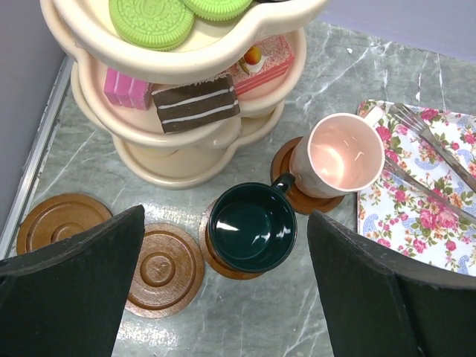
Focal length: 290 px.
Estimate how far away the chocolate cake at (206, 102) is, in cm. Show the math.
Real size ≈ 6.6 cm
Endpoints: (158, 114), (236, 95)
Size in the image = √((236 − 158)² + (114 − 95)²) = 80 px
Distance from the camera = focal length × real size ÷ size in the image = 290 × 6.6 ÷ 80 = 23.9 cm
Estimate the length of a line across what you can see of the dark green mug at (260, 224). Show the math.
Real size ≈ 9.1 cm
Endpoints: (206, 229), (296, 222)
Size in the image = √((296 − 206)² + (229 − 222)²) = 90 px
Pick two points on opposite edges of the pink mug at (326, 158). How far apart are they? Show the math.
Real size ≈ 10.8 cm
Endpoints: (290, 171), (381, 140)
Size in the image = √((381 − 290)² + (171 − 140)²) = 96 px
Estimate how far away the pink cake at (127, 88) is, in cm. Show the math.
Real size ≈ 3.5 cm
Endpoints: (104, 84), (149, 93)
Size in the image = √((149 − 104)² + (93 − 84)²) = 46 px
Distance from the camera = focal length × real size ÷ size in the image = 290 × 3.5 ÷ 46 = 22.1 cm
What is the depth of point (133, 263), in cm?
13.4
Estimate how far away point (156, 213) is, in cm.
36.9
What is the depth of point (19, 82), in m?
0.347
